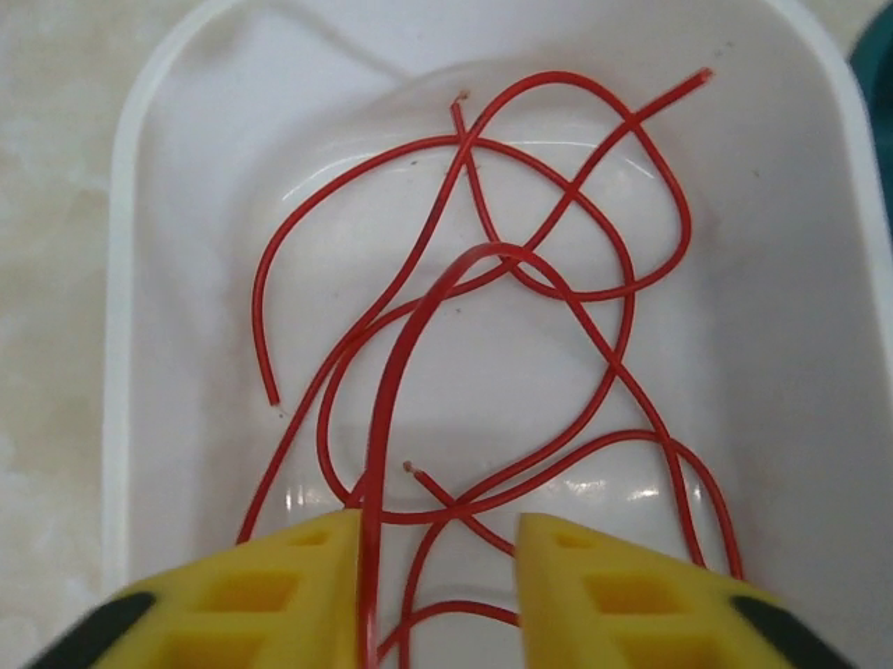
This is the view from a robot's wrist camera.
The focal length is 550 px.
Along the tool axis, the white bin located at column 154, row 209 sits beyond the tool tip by fifty-three millimetres.
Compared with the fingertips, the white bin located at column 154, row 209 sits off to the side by sixty-five millimetres left.
